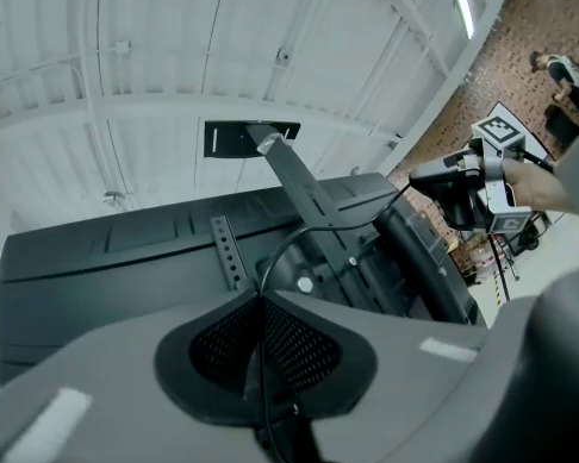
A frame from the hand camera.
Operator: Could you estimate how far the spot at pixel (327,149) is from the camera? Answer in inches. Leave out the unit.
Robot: 95.9
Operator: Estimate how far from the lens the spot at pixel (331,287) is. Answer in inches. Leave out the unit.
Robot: 9.0
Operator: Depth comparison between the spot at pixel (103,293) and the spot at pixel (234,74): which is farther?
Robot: spot at pixel (234,74)
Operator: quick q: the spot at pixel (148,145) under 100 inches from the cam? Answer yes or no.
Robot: Yes.
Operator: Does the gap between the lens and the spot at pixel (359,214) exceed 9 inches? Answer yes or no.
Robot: Yes.
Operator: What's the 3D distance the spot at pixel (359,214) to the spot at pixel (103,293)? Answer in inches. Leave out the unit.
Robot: 21.2
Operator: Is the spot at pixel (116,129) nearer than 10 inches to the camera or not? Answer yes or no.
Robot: No.
